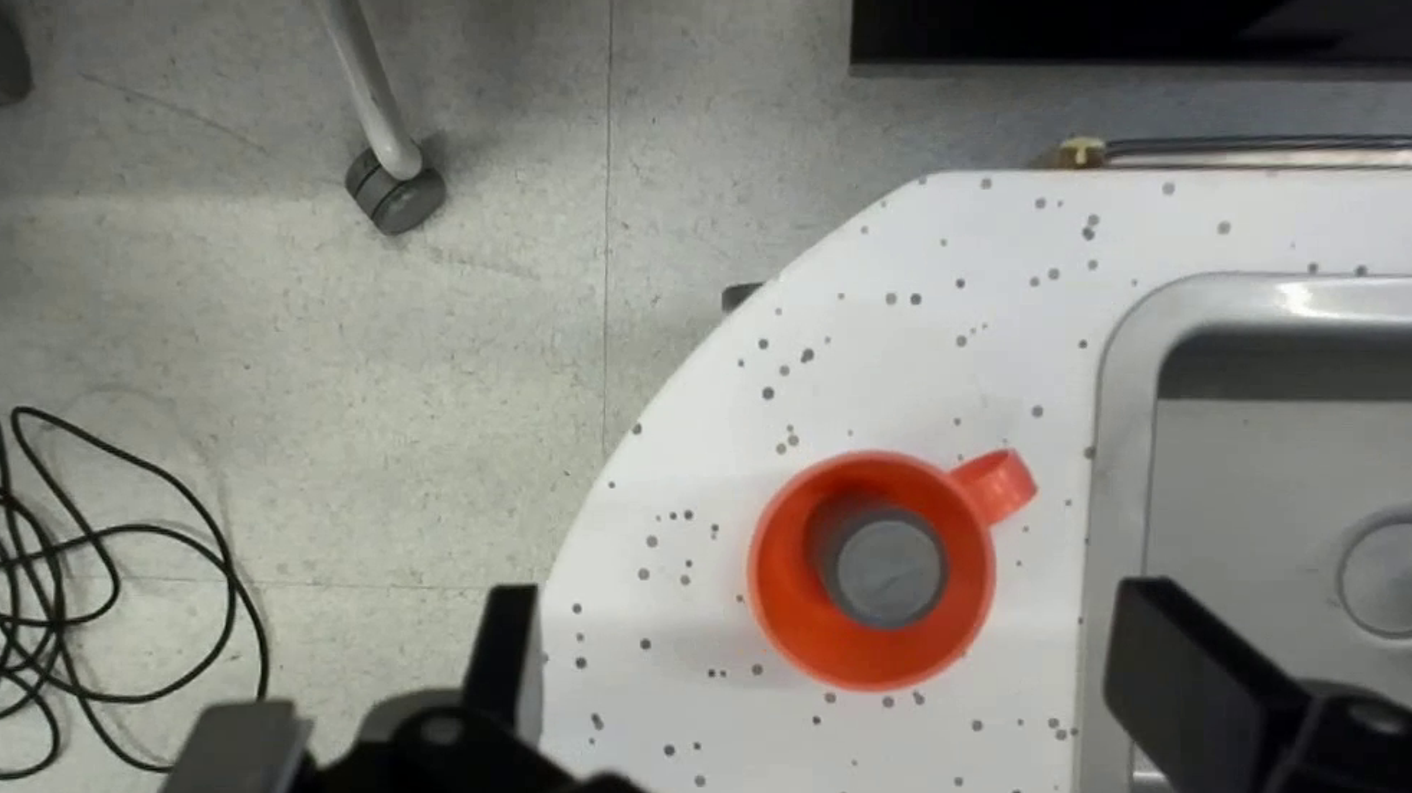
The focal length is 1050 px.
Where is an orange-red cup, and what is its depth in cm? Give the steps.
Pixel: (880, 658)
Edges: (747, 574), (993, 569)
Apparent span = sqrt((993 - 747)^2 + (574 - 569)^2) = 246 px
True span: about 5.8 cm
Distance from the camera = focal length * true span / apparent span = 1050 * 5.8 / 246 = 24.8 cm
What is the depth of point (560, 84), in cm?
83.6
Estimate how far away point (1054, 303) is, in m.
0.280
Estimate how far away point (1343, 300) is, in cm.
27.0
